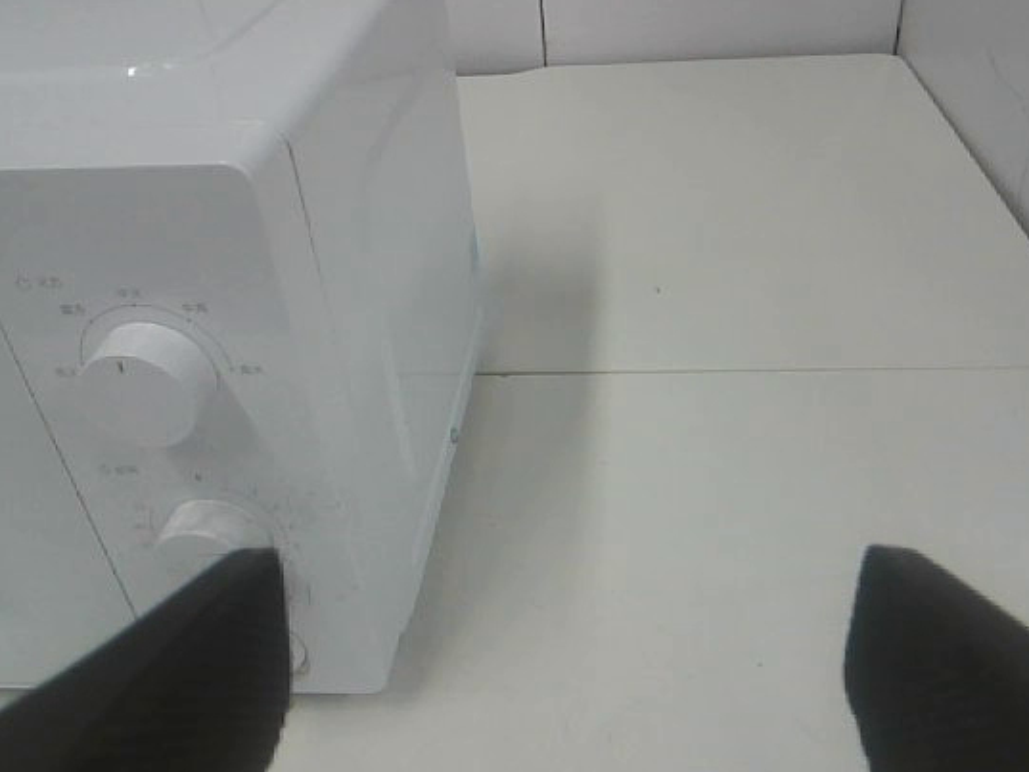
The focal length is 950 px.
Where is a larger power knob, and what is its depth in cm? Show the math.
Location: (150, 382)
Opposite edges: (113, 436), (181, 334)
Size in the image = sqrt((181 - 113)**2 + (436 - 334)**2) = 123 px
Actual size ~ 3.9 cm
Depth = focal length * actual size / size in the image = 950 * 3.9 / 123 = 30.1 cm
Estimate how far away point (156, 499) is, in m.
0.341
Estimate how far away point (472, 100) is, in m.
1.005
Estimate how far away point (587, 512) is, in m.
0.507
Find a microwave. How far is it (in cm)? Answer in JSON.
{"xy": [217, 261], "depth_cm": 28.3}
